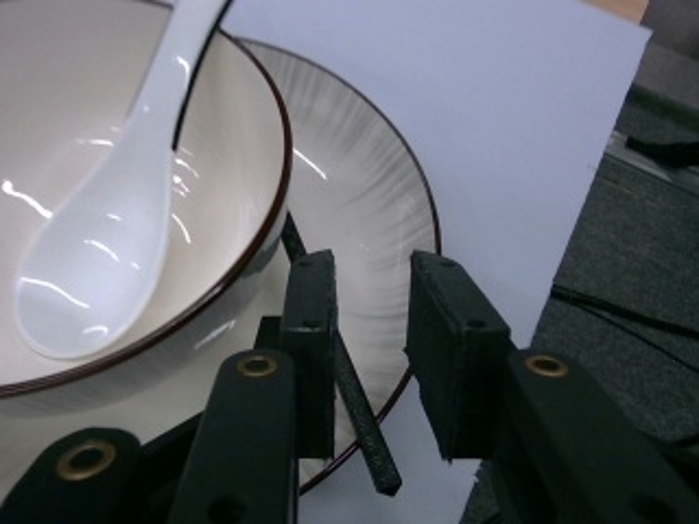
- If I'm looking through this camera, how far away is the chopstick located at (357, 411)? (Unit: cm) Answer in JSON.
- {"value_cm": 9.9}
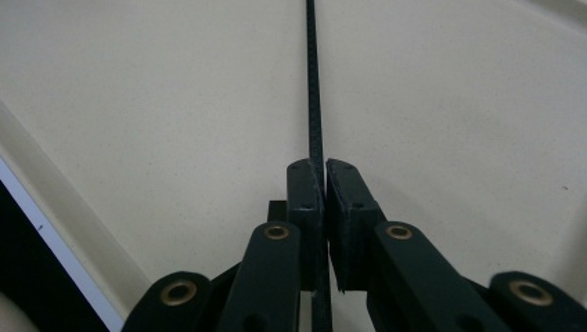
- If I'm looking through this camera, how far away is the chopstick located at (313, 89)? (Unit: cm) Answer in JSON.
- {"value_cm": 15.1}
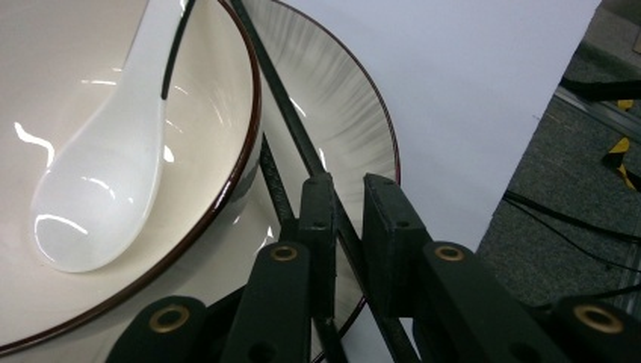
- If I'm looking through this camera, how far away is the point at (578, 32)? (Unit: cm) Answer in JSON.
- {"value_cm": 20.1}
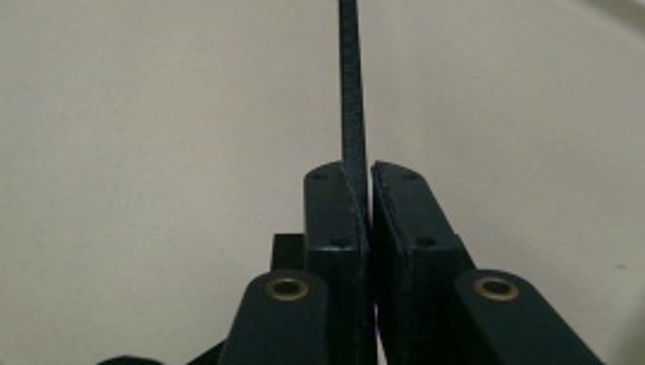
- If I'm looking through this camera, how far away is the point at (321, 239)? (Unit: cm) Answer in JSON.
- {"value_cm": 7.8}
